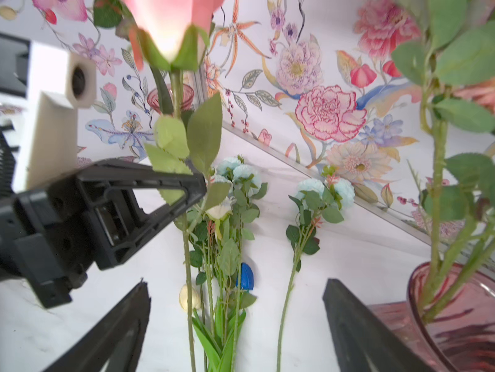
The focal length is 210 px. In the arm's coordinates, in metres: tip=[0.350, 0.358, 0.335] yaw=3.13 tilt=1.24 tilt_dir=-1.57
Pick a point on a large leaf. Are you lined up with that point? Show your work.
Large leaf: pixel (466, 62)
Going straight down, the gripper lands at: (243, 369)
Offset right in the picture ≈ 0.141 m
Offset up in the picture ≈ 0.105 m
Picture right, in the arm's axes = (cos(yaw), sin(yaw)) = (cos(3.13), sin(3.13)) = (-1.000, 0.012)
Picture up, in the arm's axes = (-sin(yaw), cos(yaw)) = (-0.012, -1.000)
Move = offset right × picture right + offset up × picture up = 0.141 × (-1.000, 0.012) + 0.105 × (-0.012, -1.000) = (-0.142, -0.103) m
Goal = tip + move = (0.350, 0.358) + (-0.142, -0.103) = (0.208, 0.255) m
Length of the move = √((-0.142)² + (-0.103)²) = 0.175 m
Lined up (within 0.02 m)? 0.175 ≥ 0.02, so no
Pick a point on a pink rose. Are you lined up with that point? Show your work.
Pink rose: pixel (165, 17)
Going straight down, the gripper lands at: (243, 369)
Offset right in the picture ≈ -0.035 m
Offset up in the picture ≈ 0.101 m
Picture right, in the arm's axes = (cos(yaw), sin(yaw)) = (cos(3.13), sin(3.13)) = (-1.000, 0.012)
Picture up, in the arm's axes = (-sin(yaw), cos(yaw)) = (-0.012, -1.000)
Move = offset right × picture right + offset up × picture up = -0.035 × (-1.000, 0.012) + 0.101 × (-0.012, -1.000) = (0.034, -0.101) m
Goal = tip + move = (0.350, 0.358) + (0.034, -0.101) = (0.384, 0.257) m
Length of the move = √(0.034² + (-0.101)²) = 0.107 m
Lined up (within 0.02 m)? 0.107 ≥ 0.02, so no
